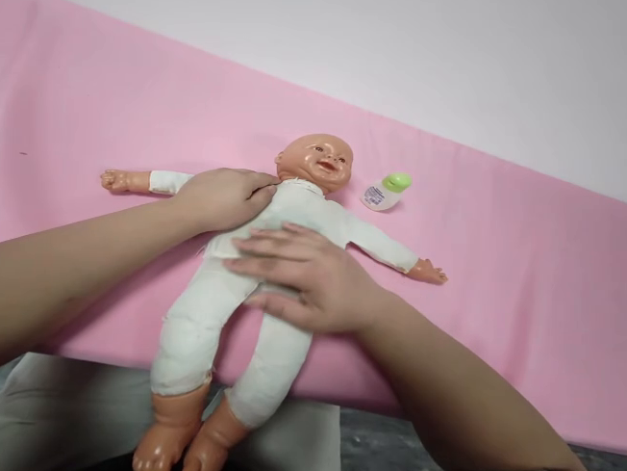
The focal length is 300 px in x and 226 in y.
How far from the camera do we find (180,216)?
303 mm

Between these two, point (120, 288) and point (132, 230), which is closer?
point (132, 230)

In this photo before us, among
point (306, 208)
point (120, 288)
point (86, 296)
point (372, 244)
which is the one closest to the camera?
point (86, 296)

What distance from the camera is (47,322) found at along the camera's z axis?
247mm

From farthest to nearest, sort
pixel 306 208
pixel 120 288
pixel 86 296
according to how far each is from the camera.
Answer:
pixel 306 208 > pixel 120 288 > pixel 86 296

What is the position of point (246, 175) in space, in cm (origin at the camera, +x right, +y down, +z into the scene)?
(-8.2, -9.7, 34.9)

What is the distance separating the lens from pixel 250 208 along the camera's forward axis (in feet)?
1.146

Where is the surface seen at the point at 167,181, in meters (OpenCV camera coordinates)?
(-0.190, -0.094, 0.372)

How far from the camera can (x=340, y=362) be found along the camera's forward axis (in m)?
0.360

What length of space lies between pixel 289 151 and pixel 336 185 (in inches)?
3.82

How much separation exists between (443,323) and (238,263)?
1.082 feet

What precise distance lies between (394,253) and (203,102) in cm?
50.1

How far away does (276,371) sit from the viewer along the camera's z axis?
0.942 ft

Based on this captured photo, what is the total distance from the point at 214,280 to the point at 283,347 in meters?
0.101

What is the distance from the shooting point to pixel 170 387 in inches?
10.40

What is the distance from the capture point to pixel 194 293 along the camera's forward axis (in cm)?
29.3

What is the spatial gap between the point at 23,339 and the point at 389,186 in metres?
0.459

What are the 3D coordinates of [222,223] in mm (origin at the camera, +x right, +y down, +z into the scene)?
(-103, -20, 333)

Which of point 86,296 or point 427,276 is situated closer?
point 86,296

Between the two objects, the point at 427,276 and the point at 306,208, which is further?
the point at 427,276

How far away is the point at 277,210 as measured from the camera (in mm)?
374

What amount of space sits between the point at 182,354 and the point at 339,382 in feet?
0.573

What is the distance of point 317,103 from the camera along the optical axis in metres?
0.688
